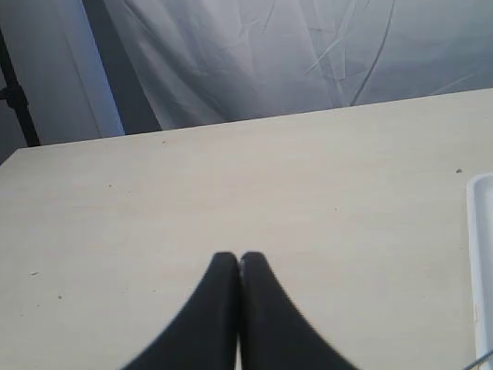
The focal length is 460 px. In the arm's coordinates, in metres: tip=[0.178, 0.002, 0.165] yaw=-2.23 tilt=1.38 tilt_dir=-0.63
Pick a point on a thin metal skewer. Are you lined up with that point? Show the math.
Thin metal skewer: pixel (482, 359)
Where the gripper would land if lowered straight down: below the image
Offset right in the image ~ 0.129 m
Offset up in the image ~ 0.098 m
Image right, in the arm's axes = (cos(yaw), sin(yaw)) = (cos(-2.23), sin(-2.23)) = (-0.612, -0.790)
Image up, in the arm's axes = (-sin(yaw), cos(yaw)) = (0.790, -0.612)
Move = offset right * image right + offset up * image up = 0.129 * (-0.612, -0.790) + 0.098 * (0.790, -0.612) = (-0.002, -0.162) m
New position = tip + move = (0.178, 0.002) + (-0.002, -0.162) = (0.176, -0.160) m
Distance to move = sqrt((-0.002)**2 + (-0.162)**2) = 0.162 m
Lined up (within 0.02 m)? 0.162 >= 0.02, so no
